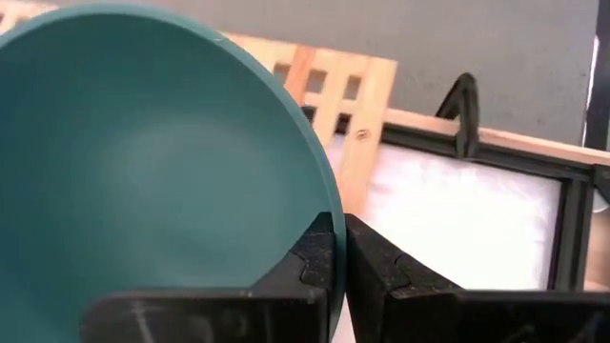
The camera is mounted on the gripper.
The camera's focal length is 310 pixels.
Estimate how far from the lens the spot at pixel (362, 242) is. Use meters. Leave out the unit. 0.080
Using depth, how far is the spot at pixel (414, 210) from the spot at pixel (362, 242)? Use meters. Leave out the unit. 0.293
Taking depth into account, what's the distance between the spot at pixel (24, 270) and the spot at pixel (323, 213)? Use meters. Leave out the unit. 0.130
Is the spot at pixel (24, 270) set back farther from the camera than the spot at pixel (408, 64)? nope
